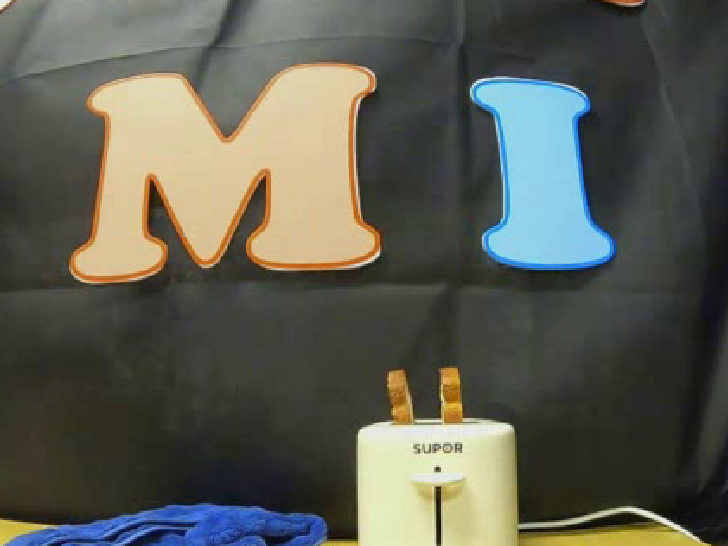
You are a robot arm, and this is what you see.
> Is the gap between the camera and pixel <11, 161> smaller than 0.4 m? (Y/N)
N
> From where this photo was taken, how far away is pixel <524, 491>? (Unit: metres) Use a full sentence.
From the lens, pixel <524, 491> is about 0.620 m away.
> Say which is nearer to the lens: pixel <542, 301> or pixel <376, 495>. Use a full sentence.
Of pixel <542, 301> and pixel <376, 495>, the lower depth value goes to pixel <376, 495>.
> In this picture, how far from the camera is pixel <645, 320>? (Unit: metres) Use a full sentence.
The camera depth at pixel <645, 320> is 0.646 m.
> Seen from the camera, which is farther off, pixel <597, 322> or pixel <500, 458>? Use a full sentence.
Between pixel <597, 322> and pixel <500, 458>, the greater distance from the camera belongs to pixel <597, 322>.
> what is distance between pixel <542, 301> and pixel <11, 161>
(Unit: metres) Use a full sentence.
Pixel <11, 161> lies at a distance from pixel <542, 301> of about 0.800 m.
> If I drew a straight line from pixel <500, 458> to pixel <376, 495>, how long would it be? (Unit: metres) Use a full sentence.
Pixel <500, 458> and pixel <376, 495> are 0.105 m apart.
